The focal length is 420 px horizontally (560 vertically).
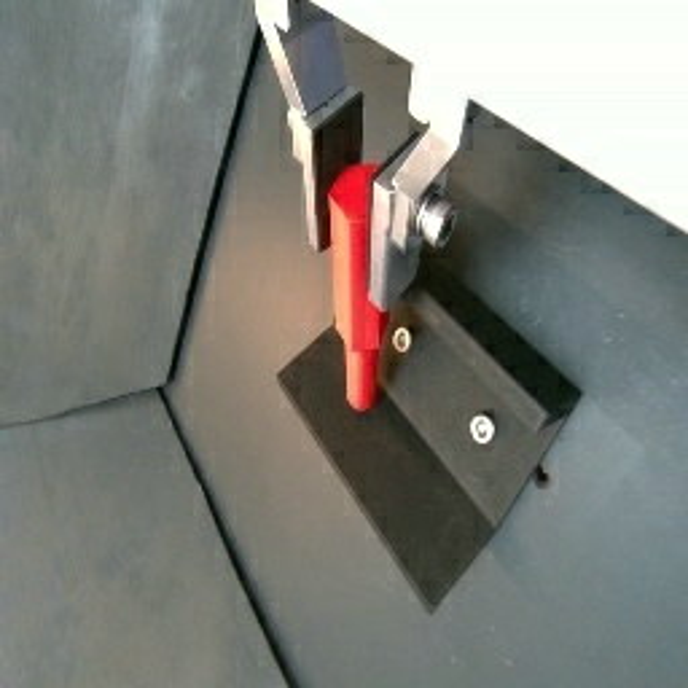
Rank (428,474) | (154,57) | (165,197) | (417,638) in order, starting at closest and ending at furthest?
(428,474)
(417,638)
(154,57)
(165,197)

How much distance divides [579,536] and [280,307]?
0.197 metres

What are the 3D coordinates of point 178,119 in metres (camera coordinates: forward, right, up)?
(0.311, -0.118, 0.126)

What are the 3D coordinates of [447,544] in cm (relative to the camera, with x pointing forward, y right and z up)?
(18.3, 4.9, -6.6)

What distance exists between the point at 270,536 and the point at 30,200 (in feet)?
0.925

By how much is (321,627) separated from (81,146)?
1.047ft

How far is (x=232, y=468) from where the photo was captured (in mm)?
333

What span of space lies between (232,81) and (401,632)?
11.48 inches

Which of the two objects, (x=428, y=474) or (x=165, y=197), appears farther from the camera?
(x=165, y=197)

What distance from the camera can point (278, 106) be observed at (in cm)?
28.5

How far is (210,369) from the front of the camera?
0.350m

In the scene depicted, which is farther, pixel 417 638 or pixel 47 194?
pixel 47 194

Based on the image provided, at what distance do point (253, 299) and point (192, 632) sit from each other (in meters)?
0.189

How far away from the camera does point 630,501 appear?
6.16 inches

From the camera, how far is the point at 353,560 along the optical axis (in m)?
0.249

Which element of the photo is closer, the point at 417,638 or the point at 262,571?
the point at 417,638

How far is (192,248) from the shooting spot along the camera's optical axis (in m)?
0.343

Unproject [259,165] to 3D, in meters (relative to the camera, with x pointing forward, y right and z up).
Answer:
(0.301, -0.055, 0.096)

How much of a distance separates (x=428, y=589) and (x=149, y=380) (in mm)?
305

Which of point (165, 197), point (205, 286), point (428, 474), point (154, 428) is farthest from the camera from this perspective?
point (154, 428)

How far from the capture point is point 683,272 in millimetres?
145

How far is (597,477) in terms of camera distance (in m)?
0.163

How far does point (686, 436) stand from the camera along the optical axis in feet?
0.476
